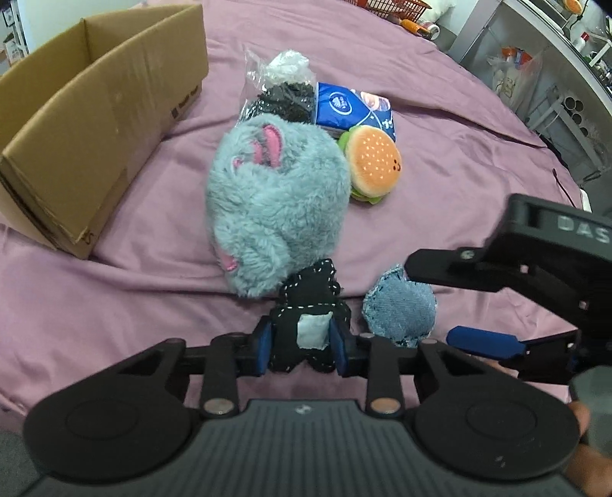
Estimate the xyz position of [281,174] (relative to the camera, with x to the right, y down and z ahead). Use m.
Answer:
(-0.010, -0.038, 0.129)

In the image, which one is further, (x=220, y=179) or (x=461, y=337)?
(x=461, y=337)

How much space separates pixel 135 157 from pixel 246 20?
0.307 meters

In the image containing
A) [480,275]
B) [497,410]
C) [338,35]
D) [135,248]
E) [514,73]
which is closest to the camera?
[497,410]

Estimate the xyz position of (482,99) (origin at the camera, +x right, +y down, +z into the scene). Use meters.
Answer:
(0.298, -0.259, 0.349)

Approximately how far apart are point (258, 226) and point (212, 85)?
192 millimetres

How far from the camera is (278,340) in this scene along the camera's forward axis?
0.435 ft

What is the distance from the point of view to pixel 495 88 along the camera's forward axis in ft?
1.905

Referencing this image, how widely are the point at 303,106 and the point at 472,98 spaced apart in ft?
1.105

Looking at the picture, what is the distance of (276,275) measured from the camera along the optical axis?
0.416 ft

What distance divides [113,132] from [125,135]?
0.013 meters

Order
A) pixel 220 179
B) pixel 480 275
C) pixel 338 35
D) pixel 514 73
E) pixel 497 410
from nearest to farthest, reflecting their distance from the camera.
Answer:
pixel 497 410 → pixel 480 275 → pixel 220 179 → pixel 338 35 → pixel 514 73

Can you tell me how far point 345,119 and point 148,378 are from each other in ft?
0.694

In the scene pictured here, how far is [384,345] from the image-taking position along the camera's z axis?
92 mm

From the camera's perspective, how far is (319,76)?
9.51 inches

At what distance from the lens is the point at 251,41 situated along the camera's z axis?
269 mm

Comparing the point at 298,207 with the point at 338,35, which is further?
the point at 338,35

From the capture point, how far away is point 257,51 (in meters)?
0.251

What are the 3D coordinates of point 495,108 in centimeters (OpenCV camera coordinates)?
(32.8, -25.0, 35.4)

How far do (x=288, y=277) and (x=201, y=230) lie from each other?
6.9 cm

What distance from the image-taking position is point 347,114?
20.5 cm

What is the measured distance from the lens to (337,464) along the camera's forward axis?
42mm

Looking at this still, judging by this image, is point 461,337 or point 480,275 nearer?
point 480,275
